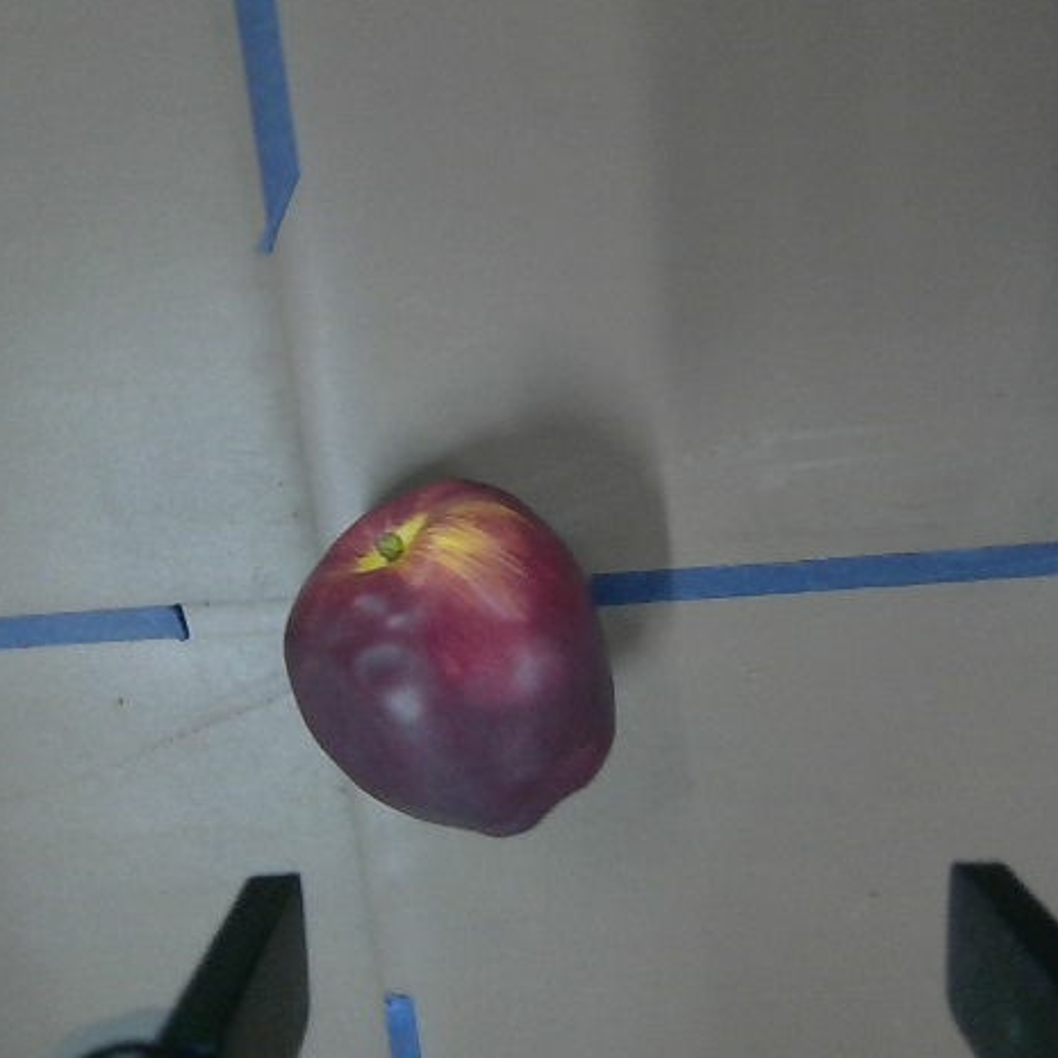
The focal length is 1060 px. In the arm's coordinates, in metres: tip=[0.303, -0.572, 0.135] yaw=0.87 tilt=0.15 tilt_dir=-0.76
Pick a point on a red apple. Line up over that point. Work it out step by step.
Red apple: pixel (442, 638)
Where the gripper would land: (596, 662)
Error right in the image ≈ -0.034 m
Error up in the image ≈ 0.011 m
Image right, in the arm's axes = (cos(yaw), sin(yaw)) = (cos(0.87), sin(0.87)) = (0.645, 0.764)
Image up, in the arm's axes = (-sin(yaw), cos(yaw)) = (-0.764, 0.645)
Move = error right × image right + error up × image up = -0.034 × (0.645, 0.764) + 0.011 × (-0.764, 0.645) = (-0.030, -0.019) m
Target = tip + move = (0.303, -0.572) + (-0.030, -0.019) = (0.273, -0.591) m
Length of the move = √((-0.030)² + (-0.019)²) = 0.036 m
Lined up to begin with (within 0.02 m)? 0.036 ≥ 0.02, so no
